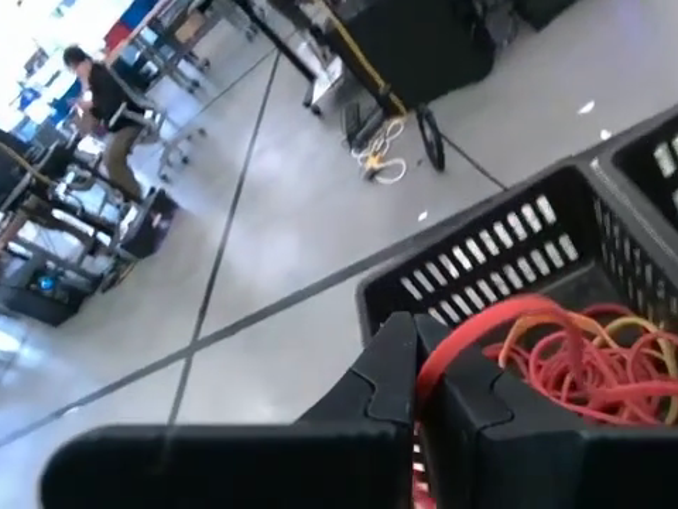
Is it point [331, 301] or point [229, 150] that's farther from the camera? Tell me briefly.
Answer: Looks like point [229, 150].
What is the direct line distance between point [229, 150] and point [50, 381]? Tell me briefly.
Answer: The distance is about 238 cm.
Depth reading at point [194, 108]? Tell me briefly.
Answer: 546 cm.
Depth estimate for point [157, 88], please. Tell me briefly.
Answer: 543 cm from the camera.
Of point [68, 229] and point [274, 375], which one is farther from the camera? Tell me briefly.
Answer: Point [68, 229], I'd say.
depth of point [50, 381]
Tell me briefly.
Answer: Roughly 382 cm from the viewpoint.
